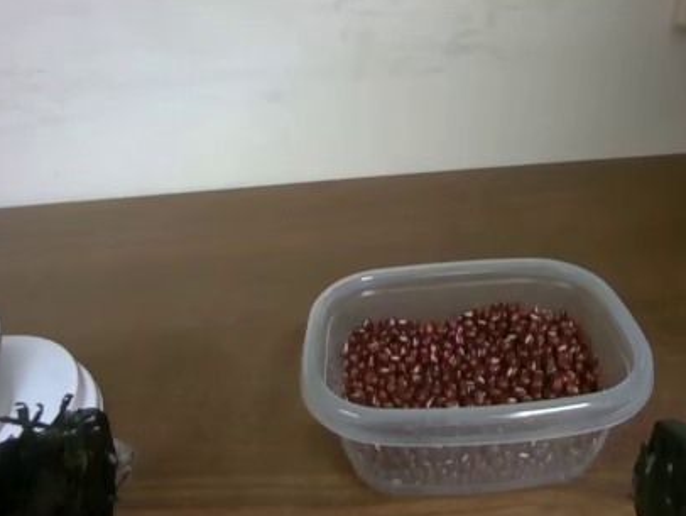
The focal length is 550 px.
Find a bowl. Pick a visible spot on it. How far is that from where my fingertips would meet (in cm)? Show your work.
Where the fingertips would meet: pixel (382, 442), depth ≈ 9.5 cm
Bowl: pixel (477, 450), depth ≈ 24.2 cm
Ahead = object depth - fingertip depth = 24.2 - 9.5 = 14.7 cm
Right of the fingertips ≈ 4.2 cm
Down from the fingertips ≈ 5.8 cm
Total distance = √(ahead² + right² + down²) = √(14.7² + 4.2² + 5.8²) = 16.4 cm
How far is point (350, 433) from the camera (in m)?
0.23
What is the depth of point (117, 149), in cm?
59.9
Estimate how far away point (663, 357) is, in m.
0.35
